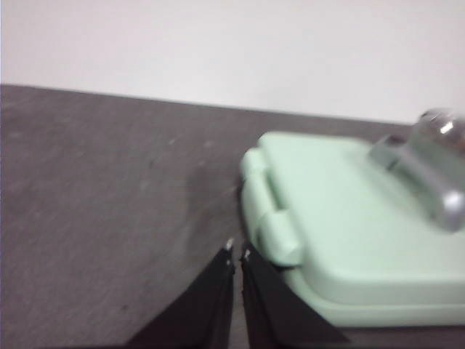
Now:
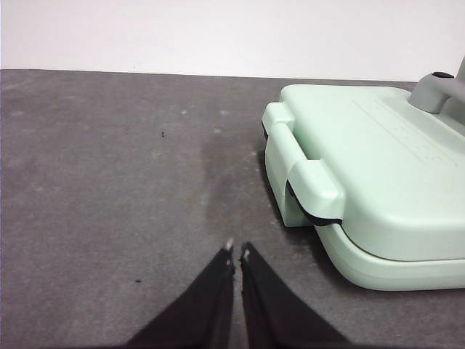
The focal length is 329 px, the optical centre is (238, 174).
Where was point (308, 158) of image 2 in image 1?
[278, 206]
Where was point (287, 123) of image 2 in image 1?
[262, 171]
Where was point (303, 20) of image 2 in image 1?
[286, 62]
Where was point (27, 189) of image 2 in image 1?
[26, 214]
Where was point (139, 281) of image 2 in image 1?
[125, 307]
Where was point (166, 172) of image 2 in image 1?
[152, 203]
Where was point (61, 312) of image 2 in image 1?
[58, 332]
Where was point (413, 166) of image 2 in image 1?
[359, 223]
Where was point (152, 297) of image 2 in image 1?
[136, 323]
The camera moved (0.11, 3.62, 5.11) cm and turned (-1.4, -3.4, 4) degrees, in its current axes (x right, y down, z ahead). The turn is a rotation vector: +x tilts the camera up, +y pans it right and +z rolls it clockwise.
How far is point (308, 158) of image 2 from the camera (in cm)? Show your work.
Match in image 1: (278, 206)
Lens distortion: small
Corrected for the turn = (278, 206) rotated by (1.4, 3.4, -4) degrees = (300, 195)
Disparity in y = 195 - 158 = 37 px
Pixels from centre = 195 - 174 = 21 px
Depth = (focal length * move down - pixels from centre * move ahead) / disparity = (329 * 3.62 - 21 * 5.11) / 37 = (1190.98 - 107.31) / 37 = 1083.67 / 37 = 29.3 cm
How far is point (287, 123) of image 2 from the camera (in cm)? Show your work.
Match in image 1: (262, 171)
Lens distortion: small
Corrected for the turn = (262, 171) rotated by (1.4, 3.4, -4) degrees = (281, 161)
Disparity in y = 161 - 123 = 38 px
Pixels from centre = 161 - 174 = -13 px
Depth = (focal length * move down - pixels from centre * move ahead) / disparity = (329 * 3.62 - (-13) * 5.11) / 38 = (1190.98 - (-66.43)) / 38 = 1257.41 / 38 = 33.1 cm
